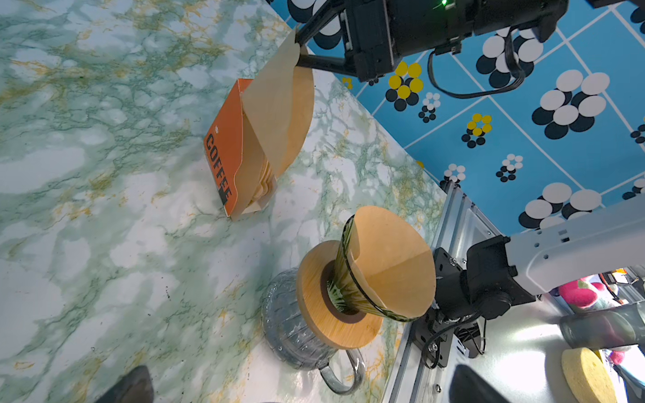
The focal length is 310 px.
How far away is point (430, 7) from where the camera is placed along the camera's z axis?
0.218 m

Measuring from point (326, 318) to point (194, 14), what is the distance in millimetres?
528

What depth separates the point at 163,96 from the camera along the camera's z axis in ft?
1.358

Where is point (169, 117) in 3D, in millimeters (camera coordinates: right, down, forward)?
(-210, -108, 404)

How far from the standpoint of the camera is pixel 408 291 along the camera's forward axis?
10.84 inches

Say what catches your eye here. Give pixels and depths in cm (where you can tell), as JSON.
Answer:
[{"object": "brown paper coffee filter", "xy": [277, 108], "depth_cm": 29.5}, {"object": "glass carafe", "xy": [293, 329]}, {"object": "orange filter box", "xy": [227, 156], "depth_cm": 36.7}]

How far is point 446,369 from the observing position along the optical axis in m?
0.475

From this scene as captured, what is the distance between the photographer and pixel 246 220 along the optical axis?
0.401 meters

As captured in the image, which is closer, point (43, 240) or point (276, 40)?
point (43, 240)

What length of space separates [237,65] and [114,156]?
27.3 cm

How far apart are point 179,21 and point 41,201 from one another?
35.9 cm

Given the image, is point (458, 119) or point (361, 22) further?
point (458, 119)

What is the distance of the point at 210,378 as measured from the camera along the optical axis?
0.977 ft

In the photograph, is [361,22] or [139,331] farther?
[139,331]

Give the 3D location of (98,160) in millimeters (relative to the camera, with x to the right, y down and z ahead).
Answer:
(-254, -44, 328)

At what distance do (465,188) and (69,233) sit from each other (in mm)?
752

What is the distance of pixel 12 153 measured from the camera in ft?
0.931

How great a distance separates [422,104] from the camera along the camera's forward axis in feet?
2.296
